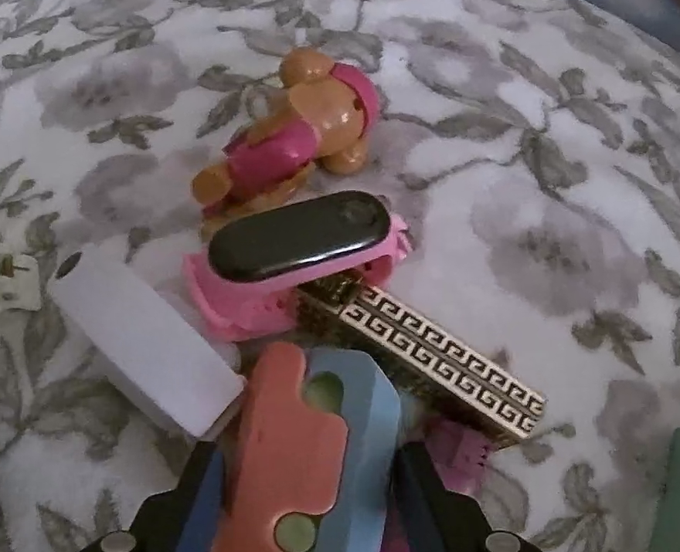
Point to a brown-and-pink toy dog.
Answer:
[296,133]

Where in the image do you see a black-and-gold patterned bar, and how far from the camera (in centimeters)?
[439, 368], 12.7 centimeters

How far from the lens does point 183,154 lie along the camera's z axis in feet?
0.604

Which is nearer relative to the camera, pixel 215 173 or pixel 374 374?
pixel 374 374

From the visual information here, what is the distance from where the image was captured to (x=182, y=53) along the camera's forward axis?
0.212m

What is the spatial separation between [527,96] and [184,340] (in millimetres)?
202

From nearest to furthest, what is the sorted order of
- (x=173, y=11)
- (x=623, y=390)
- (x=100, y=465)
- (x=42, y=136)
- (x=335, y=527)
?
(x=335, y=527)
(x=100, y=465)
(x=623, y=390)
(x=42, y=136)
(x=173, y=11)

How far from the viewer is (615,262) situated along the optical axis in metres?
0.175

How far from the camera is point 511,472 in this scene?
13.5cm

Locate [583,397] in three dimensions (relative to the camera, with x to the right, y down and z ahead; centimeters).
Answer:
(8.6, 4.0, 14.8)

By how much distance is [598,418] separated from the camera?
0.145m

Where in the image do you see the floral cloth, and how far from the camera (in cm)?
(566, 171), 19.5 cm

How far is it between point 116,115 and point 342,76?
0.108 meters

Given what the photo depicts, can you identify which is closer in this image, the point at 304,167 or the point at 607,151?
the point at 304,167

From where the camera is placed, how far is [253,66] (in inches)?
8.33

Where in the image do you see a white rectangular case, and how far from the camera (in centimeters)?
[149,345], 10.6 centimeters

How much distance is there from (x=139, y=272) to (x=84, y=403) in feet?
0.162

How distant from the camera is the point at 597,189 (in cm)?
19.2

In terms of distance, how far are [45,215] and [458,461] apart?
0.178m

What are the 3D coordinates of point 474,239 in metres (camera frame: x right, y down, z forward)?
(0.050, -0.014, 0.173)

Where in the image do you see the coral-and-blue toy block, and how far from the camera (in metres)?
(304, 496), 0.103 metres

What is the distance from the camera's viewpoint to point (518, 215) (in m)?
0.180
